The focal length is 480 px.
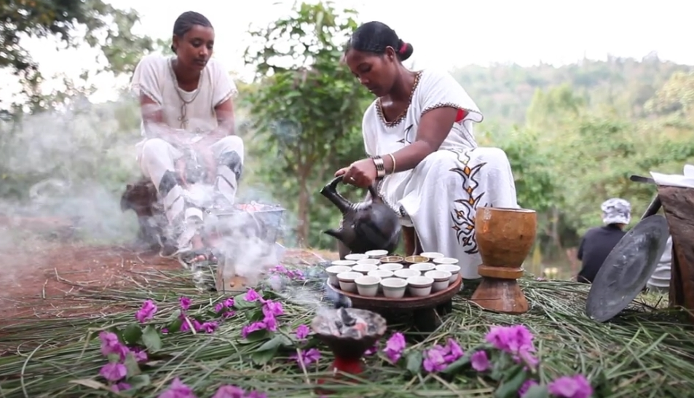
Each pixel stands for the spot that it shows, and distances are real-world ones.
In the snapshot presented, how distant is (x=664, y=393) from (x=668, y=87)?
650 cm

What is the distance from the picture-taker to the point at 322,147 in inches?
210

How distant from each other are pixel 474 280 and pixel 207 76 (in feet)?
8.24

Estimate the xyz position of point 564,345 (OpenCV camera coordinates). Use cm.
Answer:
(75, 51, 167)

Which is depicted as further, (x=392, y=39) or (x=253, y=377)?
(x=392, y=39)

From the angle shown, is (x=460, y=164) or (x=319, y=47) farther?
(x=319, y=47)

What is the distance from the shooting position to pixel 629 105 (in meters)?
6.92

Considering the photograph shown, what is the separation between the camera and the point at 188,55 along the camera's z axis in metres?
3.38

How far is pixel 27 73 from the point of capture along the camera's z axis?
4855 mm

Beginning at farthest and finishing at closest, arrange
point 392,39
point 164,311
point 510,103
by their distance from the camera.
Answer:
point 510,103, point 392,39, point 164,311

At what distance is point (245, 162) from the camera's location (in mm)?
5505

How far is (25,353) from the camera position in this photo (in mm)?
1716

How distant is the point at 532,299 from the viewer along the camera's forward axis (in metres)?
2.33

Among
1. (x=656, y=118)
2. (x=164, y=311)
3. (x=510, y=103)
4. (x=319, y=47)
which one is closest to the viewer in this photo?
(x=164, y=311)

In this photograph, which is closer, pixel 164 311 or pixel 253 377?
pixel 253 377

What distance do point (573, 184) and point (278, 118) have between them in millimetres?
4098

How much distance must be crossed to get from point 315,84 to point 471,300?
11.1 feet

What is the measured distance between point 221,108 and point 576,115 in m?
5.66

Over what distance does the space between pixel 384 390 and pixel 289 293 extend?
1.19 meters

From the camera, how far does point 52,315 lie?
222cm

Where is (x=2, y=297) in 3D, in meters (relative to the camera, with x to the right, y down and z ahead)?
(-1.84, 0.52, 2.57)

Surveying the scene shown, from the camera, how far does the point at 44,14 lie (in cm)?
459

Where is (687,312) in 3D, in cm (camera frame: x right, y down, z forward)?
(132, 44, 187)
